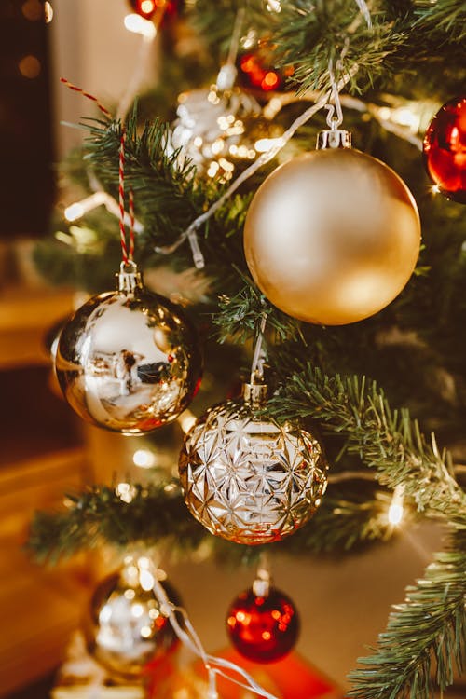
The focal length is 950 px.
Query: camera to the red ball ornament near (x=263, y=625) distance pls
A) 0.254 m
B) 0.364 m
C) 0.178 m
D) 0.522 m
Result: D) 0.522 m
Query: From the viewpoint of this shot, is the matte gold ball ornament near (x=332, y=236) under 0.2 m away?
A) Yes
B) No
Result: B) No
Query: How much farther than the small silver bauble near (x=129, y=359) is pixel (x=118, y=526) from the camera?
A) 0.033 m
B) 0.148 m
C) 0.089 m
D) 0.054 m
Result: C) 0.089 m
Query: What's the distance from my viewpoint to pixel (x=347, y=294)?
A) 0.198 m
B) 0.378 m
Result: B) 0.378 m
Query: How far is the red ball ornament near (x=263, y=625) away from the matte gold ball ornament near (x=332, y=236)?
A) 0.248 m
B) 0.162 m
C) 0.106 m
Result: A) 0.248 m
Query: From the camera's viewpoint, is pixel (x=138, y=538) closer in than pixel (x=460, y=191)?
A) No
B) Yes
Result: A) No
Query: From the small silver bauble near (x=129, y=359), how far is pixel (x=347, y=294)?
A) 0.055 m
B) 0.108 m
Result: B) 0.108 m
